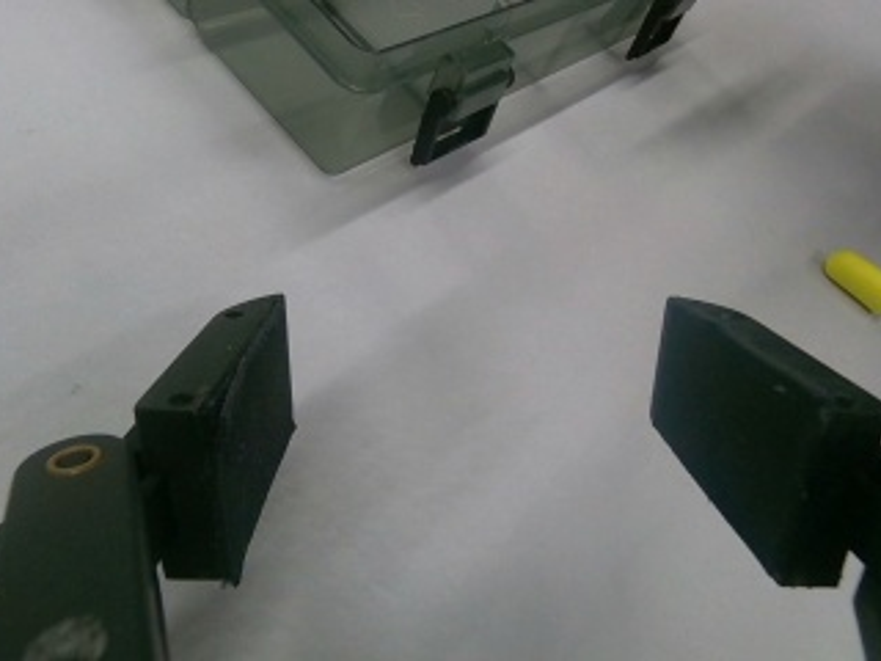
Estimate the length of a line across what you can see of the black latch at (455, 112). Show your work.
True size ~ 3.3 cm
Opposite edges: (431, 160), (491, 45)
Size in the image = sqrt((491 - 431)**2 + (160 - 45)**2) = 130 px
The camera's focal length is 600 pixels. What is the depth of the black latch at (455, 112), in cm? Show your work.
Depth = focal length * true size / size in the image = 600 * 3.3 / 130 = 15.2 cm
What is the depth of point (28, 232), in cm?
12.9
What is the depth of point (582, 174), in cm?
19.4
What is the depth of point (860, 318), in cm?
20.6
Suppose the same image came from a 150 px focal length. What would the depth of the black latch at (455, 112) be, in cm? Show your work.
Depth = focal length * true size / size in the image = 150 * 3.3 / 130 = 3.8 cm
